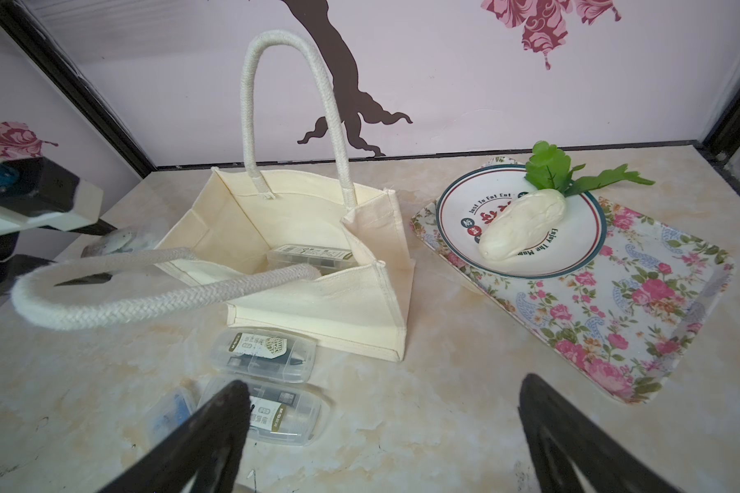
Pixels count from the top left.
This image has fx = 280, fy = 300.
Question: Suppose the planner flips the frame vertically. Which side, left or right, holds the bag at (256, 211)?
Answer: Left.

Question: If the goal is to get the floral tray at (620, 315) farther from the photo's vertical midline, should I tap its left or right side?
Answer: Left.

